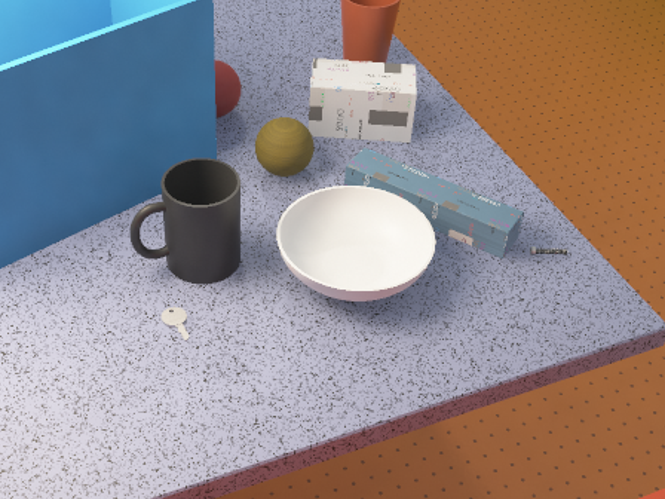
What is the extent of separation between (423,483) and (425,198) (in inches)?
26.23

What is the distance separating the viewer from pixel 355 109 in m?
1.201

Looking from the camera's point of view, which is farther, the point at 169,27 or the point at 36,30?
the point at 36,30

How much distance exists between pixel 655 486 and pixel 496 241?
75.6cm

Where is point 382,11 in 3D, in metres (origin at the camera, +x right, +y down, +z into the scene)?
(0.060, -0.289, 1.251)

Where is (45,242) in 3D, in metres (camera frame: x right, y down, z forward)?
(-0.298, -0.007, 1.055)

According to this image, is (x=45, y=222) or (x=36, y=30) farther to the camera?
(x=36, y=30)

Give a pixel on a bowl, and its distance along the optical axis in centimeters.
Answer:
(355, 242), 108.7 centimeters

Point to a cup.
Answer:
(367, 21)

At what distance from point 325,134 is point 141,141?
0.815ft

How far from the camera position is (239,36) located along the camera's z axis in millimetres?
1391

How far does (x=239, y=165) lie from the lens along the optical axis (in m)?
1.180

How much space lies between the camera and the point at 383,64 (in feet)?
4.022

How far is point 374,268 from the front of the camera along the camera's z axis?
106.0cm

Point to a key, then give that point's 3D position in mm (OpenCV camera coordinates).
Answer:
(175, 320), at (-152, 68, 990)

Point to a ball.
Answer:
(284,146)

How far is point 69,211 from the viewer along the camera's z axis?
105.4 cm

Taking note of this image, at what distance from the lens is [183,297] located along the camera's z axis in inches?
40.05

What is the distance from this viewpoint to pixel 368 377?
0.955m

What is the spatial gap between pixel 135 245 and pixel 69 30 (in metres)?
0.318
